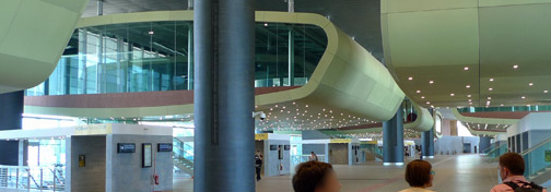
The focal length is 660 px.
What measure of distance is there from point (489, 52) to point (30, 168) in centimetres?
1868

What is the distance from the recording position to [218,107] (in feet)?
67.5

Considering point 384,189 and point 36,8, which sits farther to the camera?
point 384,189

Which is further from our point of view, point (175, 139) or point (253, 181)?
point (175, 139)

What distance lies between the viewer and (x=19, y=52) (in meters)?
19.2

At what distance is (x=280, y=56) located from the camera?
34.8 meters

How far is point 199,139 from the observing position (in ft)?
68.0

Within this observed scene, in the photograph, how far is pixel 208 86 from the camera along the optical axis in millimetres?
20704

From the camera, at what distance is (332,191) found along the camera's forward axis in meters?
3.08

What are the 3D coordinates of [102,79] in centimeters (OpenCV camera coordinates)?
(-964, -95, 3758)

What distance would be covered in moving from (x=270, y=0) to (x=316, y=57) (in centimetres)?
750

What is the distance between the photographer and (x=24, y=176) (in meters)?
28.9

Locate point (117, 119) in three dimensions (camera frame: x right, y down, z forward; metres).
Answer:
(-9.46, 1.41, 40.44)

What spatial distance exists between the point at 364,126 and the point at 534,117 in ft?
167

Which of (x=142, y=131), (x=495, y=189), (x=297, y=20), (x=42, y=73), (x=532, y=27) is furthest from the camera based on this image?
(x=297, y=20)

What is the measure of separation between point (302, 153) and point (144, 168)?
1864 inches

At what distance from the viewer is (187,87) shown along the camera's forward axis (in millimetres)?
35678

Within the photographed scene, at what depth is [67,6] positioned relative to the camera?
19.8 meters

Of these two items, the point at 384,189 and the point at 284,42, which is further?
the point at 284,42

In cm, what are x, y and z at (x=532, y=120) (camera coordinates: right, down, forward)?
(1115, 107, 2831)

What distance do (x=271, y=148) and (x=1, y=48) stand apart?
21934mm

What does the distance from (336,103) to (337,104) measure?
1.68 ft

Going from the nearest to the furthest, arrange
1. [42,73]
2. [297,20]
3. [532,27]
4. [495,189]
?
[495,189] < [532,27] < [42,73] < [297,20]
